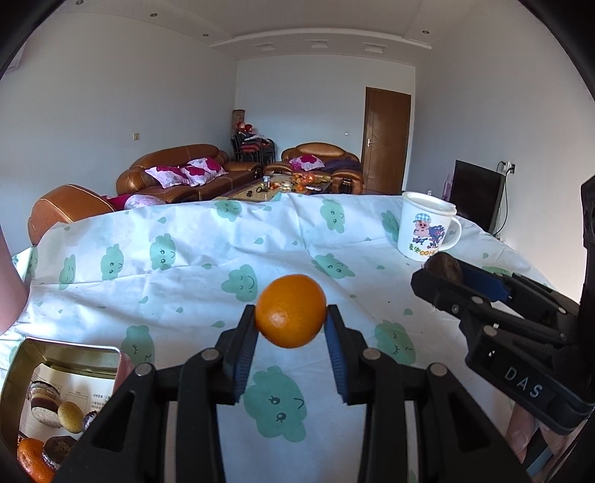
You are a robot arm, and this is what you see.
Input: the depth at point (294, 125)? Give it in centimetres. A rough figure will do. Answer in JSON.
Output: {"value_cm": 385}
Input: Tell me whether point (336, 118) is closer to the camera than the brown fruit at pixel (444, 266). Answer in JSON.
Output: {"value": false}
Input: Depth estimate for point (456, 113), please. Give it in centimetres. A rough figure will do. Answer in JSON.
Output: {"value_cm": 178}
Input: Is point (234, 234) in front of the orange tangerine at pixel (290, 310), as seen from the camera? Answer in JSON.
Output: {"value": false}
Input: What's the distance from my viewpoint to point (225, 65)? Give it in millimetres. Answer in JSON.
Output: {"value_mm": 3135}
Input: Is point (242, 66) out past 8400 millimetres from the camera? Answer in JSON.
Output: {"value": false}
